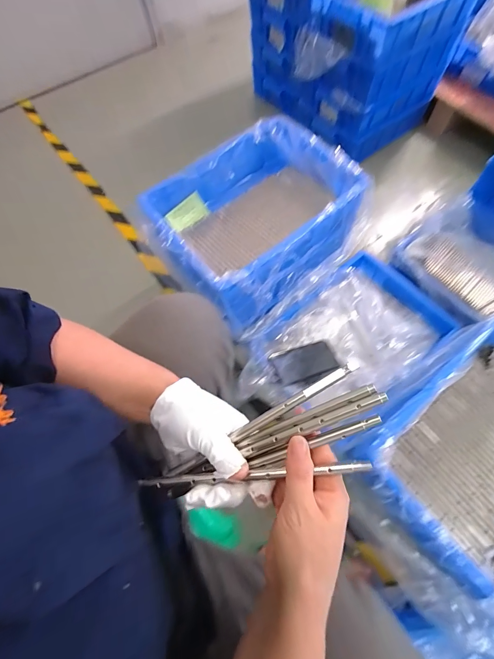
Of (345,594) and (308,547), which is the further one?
(345,594)

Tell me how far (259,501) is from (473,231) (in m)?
0.888

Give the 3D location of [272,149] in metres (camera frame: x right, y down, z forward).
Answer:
(0.068, -0.458, 0.720)

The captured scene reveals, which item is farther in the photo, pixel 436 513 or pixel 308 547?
pixel 436 513

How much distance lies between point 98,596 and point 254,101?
1.616 m

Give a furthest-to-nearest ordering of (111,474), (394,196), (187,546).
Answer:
(394,196) > (187,546) > (111,474)

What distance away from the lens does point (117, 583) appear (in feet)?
0.699

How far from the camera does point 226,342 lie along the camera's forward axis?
407mm

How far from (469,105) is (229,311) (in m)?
1.212

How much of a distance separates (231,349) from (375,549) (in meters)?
0.512

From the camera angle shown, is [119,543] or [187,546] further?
[187,546]

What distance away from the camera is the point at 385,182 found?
1.024 metres

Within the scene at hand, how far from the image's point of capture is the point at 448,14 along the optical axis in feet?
2.387

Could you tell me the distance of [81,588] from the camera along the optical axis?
0.192 meters

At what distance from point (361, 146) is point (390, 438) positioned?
97.2 centimetres

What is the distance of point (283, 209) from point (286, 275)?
16.0 centimetres

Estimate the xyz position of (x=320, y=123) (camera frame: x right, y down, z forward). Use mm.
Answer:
(259, -722, 977)

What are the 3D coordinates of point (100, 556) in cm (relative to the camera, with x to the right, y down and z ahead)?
(-9.2, 14.3, 21.3)

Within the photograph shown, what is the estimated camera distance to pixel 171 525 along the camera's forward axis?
0.339 metres

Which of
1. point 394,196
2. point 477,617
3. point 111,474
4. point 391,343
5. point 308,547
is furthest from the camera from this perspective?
point 394,196

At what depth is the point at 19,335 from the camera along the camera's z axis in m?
0.293

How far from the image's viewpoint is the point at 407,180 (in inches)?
40.66

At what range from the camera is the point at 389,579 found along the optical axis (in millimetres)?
578
